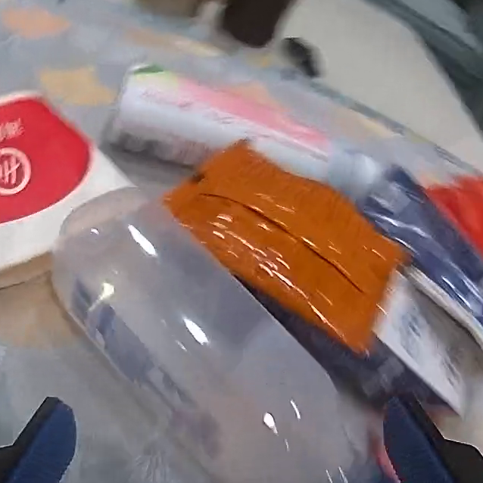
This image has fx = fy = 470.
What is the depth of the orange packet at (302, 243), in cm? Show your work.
Real size: about 10.5 cm
Edges: (196, 174), (384, 297)
Size in pixels = sqrt((384 - 196)^2 + (297 - 174)^2) = 225 px
Distance from the camera = focal length * real size / size in pixels = 470 * 10.5 / 225 = 21.9 cm
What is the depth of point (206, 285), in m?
0.167
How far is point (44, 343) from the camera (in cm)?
17.8
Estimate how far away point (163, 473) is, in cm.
16.7
